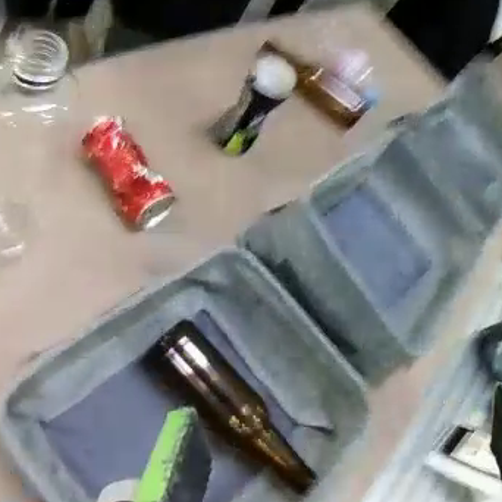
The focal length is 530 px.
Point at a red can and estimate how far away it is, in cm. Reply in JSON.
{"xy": [143, 197], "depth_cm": 50.7}
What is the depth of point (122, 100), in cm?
60.3
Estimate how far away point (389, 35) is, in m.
1.134
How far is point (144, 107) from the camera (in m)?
0.619
